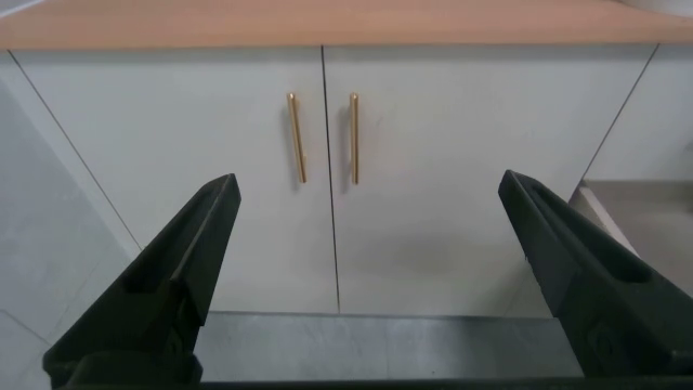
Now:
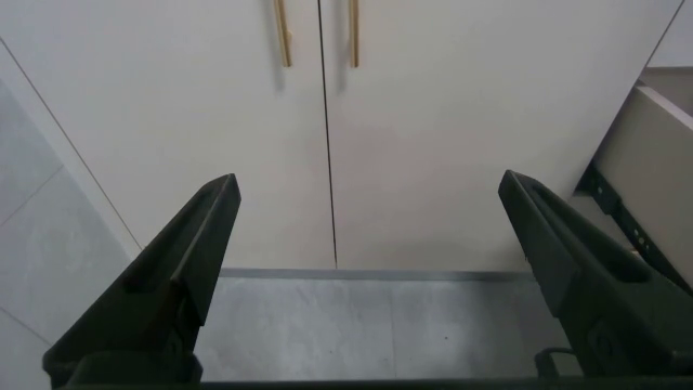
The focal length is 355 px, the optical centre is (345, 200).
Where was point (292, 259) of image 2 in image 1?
[302, 305]
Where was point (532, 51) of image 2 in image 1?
[495, 169]
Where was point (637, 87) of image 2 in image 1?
[580, 186]
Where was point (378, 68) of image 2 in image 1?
[374, 179]
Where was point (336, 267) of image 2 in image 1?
[338, 310]
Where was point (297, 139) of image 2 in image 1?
[308, 223]
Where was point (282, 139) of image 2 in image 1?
[296, 223]
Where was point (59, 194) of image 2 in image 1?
[111, 261]
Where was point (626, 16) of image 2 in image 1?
[566, 149]
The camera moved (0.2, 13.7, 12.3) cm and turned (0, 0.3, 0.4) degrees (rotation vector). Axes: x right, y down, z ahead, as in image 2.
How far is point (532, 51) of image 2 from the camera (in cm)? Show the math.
Match in image 1: (495, 169)
Lens distortion: small
Corrected for the turn = (495, 169) rotated by (0, -0.3, -0.4) degrees = (493, 168)
Parallax in y = 168 - 51 = 117 px
Pixels from centre = 168 - 200 = -32 px
Depth = (focal length × move down - pixels from centre × move ahead) / parallax = (355 × 13.7 - (-32) × 12.3) / 117 = (4863.5 - (-393.6)) / 117 = 5257.1 / 117 = 44.9 cm
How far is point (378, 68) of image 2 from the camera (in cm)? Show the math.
Match in image 1: (374, 179)
Lens distortion: small
Corrected for the turn = (374, 179) rotated by (0, -0.3, -0.4) degrees = (372, 179)
Parallax in y = 179 - 68 = 111 px
Pixels from centre = 179 - 200 = -21 px
Depth = (focal length × move down - pixels from centre × move ahead) / parallax = (355 × 13.7 - (-21) × 12.3) / 111 = (4863.5 - (-258.3)) / 111 = 5121.8 / 111 = 46.1 cm
